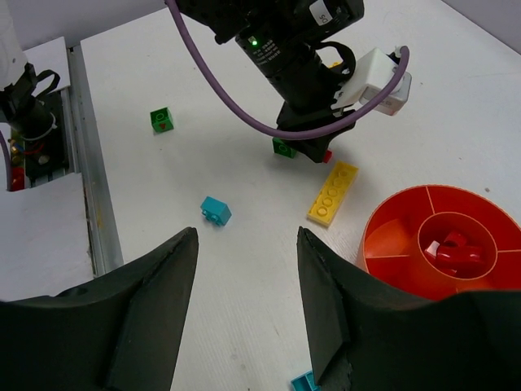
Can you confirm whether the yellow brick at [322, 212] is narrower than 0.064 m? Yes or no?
Yes.

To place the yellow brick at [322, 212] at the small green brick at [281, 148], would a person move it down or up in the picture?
Up.

